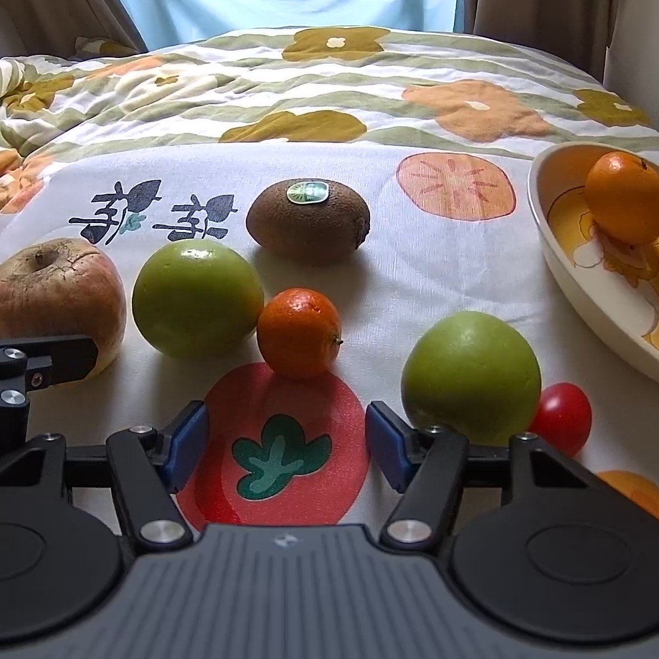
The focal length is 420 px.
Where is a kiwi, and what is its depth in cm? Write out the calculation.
Position in the image: (314, 222)
Edges: (253, 201), (364, 238)
Size in pixels = sqrt((364 - 253)^2 + (238 - 201)^2) = 117 px
True size ≈ 6.0 cm
Distance from the camera = focal length * true size / size in pixels = 420 * 6.0 / 117 = 21.5 cm
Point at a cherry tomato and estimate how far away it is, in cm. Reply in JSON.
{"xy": [561, 420], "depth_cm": 12.8}
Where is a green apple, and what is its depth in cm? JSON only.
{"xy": [470, 374], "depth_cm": 12.4}
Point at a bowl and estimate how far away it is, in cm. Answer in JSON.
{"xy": [639, 298], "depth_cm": 17.2}
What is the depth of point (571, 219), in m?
0.213
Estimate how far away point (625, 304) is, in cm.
17.1
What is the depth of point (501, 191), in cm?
24.3
